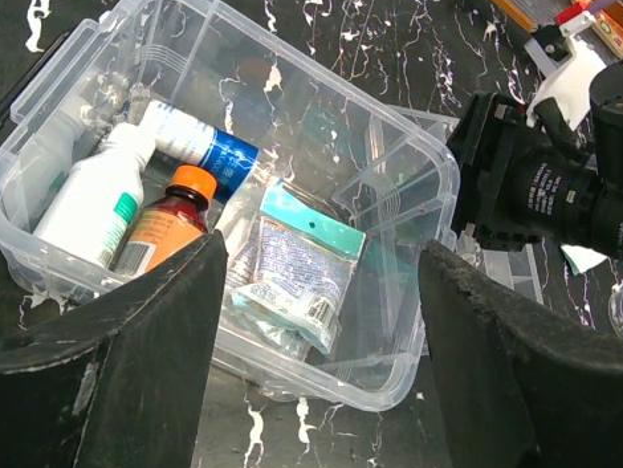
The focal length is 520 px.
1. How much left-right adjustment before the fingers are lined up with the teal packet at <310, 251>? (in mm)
Left 9 millimeters.
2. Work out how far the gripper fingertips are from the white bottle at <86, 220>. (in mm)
190 millimeters.
